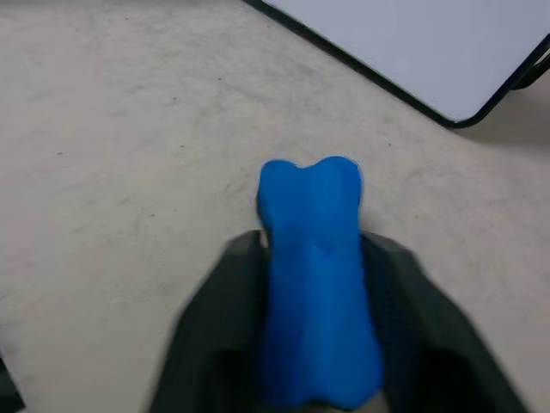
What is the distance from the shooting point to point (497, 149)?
0.600ft

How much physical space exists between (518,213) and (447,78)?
75 mm

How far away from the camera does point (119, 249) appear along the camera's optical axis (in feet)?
0.341

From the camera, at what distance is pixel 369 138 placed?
16.3cm

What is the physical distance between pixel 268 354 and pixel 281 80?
138mm

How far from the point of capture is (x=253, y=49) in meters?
0.185

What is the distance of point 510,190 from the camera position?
0.165 metres

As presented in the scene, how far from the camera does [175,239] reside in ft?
0.361

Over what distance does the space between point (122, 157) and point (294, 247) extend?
0.075 m

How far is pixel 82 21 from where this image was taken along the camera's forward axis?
0.166 meters

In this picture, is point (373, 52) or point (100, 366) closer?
point (100, 366)

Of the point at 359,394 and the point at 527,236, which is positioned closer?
the point at 359,394

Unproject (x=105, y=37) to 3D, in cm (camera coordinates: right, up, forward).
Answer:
(-8.0, 8.2, 16.3)

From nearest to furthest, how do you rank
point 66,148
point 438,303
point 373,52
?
point 438,303 < point 66,148 < point 373,52

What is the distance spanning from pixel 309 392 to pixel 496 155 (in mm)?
170

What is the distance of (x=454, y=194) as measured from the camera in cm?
15.4

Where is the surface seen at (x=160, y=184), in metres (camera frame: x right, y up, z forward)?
(-0.039, 0.008, 0.121)

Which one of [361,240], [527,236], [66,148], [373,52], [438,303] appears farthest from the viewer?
[373,52]

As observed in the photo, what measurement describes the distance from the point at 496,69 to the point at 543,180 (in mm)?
66

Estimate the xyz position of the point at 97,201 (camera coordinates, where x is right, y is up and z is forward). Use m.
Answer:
(-0.057, 0.001, 0.112)

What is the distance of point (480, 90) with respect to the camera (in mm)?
166

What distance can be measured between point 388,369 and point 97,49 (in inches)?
6.84
